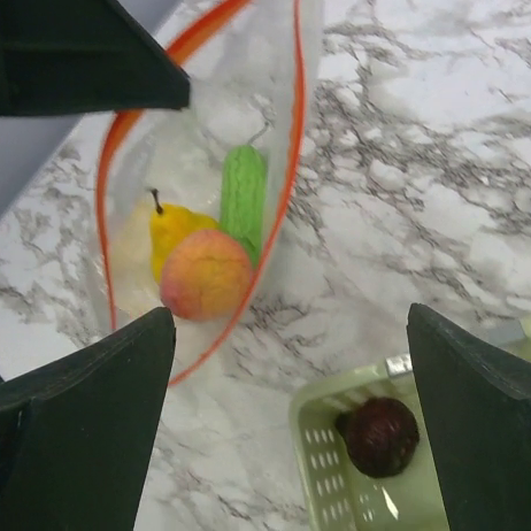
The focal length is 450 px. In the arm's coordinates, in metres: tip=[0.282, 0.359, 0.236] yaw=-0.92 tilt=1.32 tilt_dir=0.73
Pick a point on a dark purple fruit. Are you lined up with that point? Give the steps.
Dark purple fruit: pixel (382, 436)
Going straight down, the gripper lands at: (362, 383)
Error right in the image ≈ 0.004 m
Error up in the image ≈ -0.027 m
Image right, in the arm's axes = (cos(yaw), sin(yaw)) = (cos(-0.92), sin(-0.92)) = (0.606, -0.796)
Image up, in the arm's axes = (-sin(yaw), cos(yaw)) = (0.796, 0.606)
Move = error right × image right + error up × image up = 0.004 × (0.606, -0.796) + (-0.027) × (0.796, 0.606) = (-0.019, -0.020) m
Goal = tip + move = (0.282, 0.359) + (-0.019, -0.020) = (0.263, 0.339) m
Length of the move = √((-0.019)² + (-0.020)²) = 0.028 m
Lined up (within 0.02 m)? 0.028 ≥ 0.02, so no
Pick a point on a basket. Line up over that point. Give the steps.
Basket: pixel (316, 439)
Going straight down, the gripper lands at: (362, 383)
Error right in the image ≈ -0.035 m
Error up in the image ≈ -0.028 m
Image right, in the arm's axes = (cos(yaw), sin(yaw)) = (cos(-0.92), sin(-0.92)) = (0.606, -0.796)
Image up, in the arm's axes = (-sin(yaw), cos(yaw)) = (0.796, 0.606)
Move = error right × image right + error up × image up = -0.035 × (0.606, -0.796) + (-0.028) × (0.796, 0.606) = (-0.043, 0.011) m
Goal = tip + move = (0.282, 0.359) + (-0.043, 0.011) = (0.239, 0.370) m
Length of the move = √((-0.043)² + 0.011²) = 0.044 m
Already lined up (within 0.02 m)? 0.044 ≥ 0.02, so no
